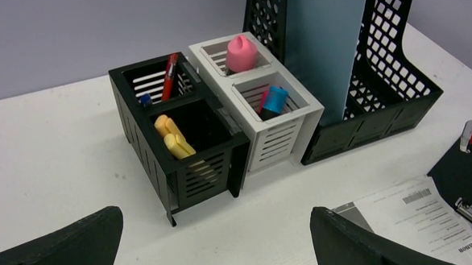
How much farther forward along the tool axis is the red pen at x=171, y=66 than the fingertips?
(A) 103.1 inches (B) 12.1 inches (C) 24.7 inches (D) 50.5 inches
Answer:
B
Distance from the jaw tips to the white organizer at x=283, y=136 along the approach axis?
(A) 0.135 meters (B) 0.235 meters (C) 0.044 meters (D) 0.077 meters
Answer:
B
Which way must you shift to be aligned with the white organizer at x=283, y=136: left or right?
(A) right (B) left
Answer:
A
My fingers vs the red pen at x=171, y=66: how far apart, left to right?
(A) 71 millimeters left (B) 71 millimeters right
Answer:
A
